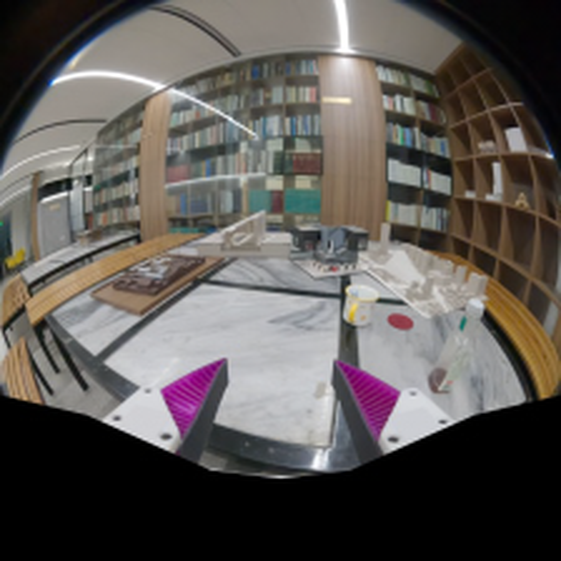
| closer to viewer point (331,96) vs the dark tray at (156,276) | the dark tray at (156,276) |
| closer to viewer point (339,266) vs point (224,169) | point (339,266) |
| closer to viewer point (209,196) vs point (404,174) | point (404,174) |
